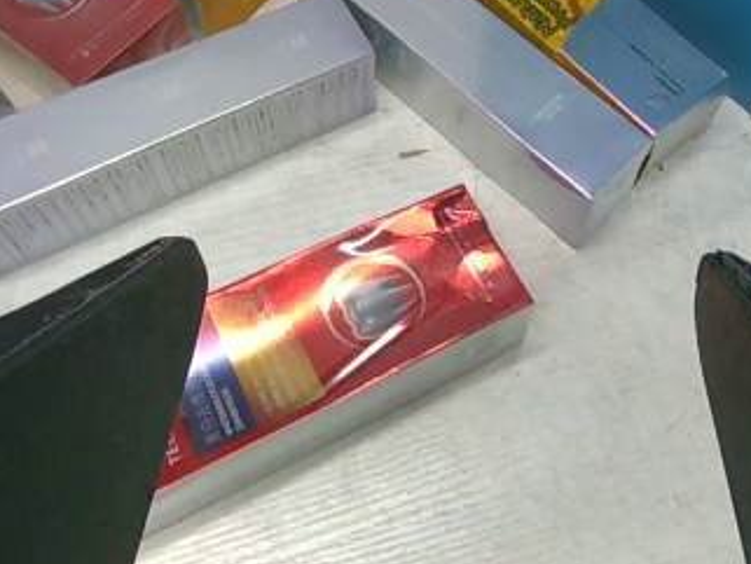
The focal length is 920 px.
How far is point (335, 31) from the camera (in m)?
0.37
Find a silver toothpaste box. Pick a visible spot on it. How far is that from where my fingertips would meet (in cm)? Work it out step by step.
Where the fingertips would meet: pixel (446, 268), depth ≈ 14.9 cm
Silver toothpaste box: pixel (47, 176), depth ≈ 32.5 cm
Forward = object depth - fingertip depth = 32.5 - 14.9 = 17.6 cm
Right of the fingertips ≈ -14.7 cm
Down from the fingertips ≈ -1.2 cm
Total distance = √(forward² + right² + down²) = √(17.6² + (-14.7)² + (-1.2)²) = 23.0 cm
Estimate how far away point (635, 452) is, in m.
0.33
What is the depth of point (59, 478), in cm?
10.1
